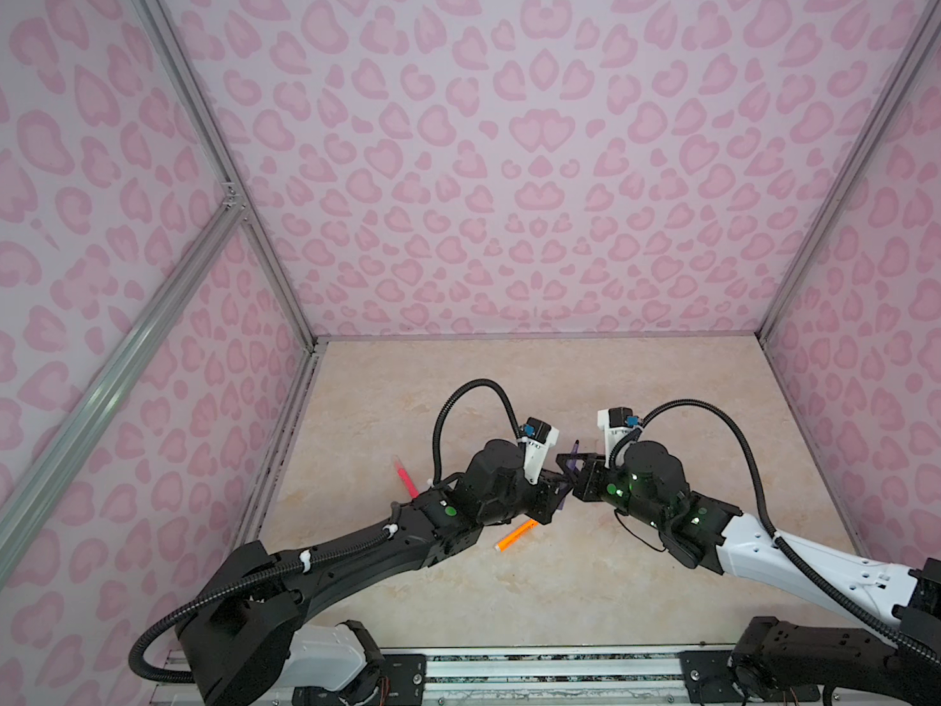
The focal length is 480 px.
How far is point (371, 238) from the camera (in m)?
1.051
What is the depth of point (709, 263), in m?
1.109
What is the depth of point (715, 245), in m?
1.066
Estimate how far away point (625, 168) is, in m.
0.941
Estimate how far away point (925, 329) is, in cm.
79.3
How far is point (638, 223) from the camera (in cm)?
103.2
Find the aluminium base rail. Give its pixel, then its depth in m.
(456, 680), 0.761 m
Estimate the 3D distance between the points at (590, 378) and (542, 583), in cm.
49.0
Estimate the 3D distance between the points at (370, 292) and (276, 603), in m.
0.851
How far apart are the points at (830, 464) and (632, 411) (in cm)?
60.6
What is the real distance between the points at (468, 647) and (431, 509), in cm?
34.5
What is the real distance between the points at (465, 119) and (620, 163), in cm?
31.1
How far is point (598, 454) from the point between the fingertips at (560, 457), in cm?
9.2
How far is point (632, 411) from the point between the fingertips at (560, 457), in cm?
14.7
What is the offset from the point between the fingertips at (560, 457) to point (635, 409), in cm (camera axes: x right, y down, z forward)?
10.8, -8.5, -6.8
